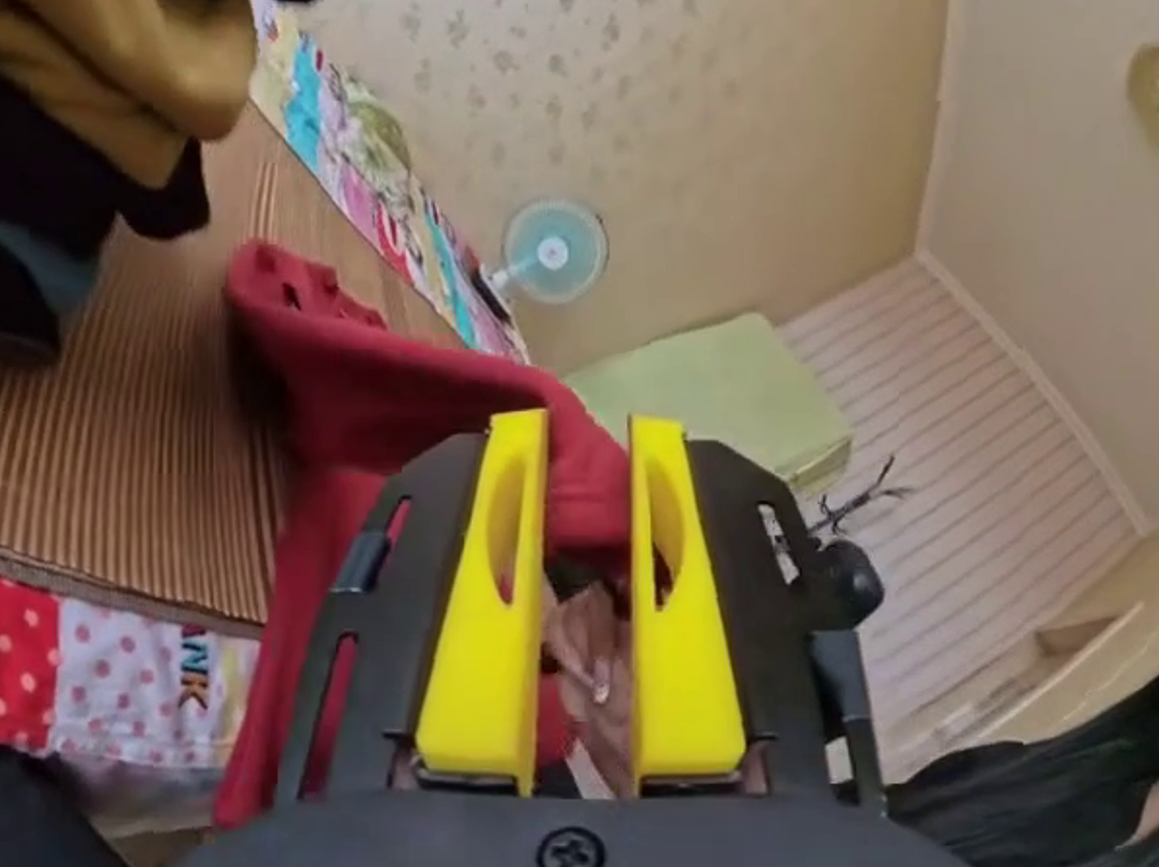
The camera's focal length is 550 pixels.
Please check if the fan's width goes beyond 0.63 metres.
=> no
Compute the depth of the fan in camera coordinates.
=> I'd estimate 1.69 metres.
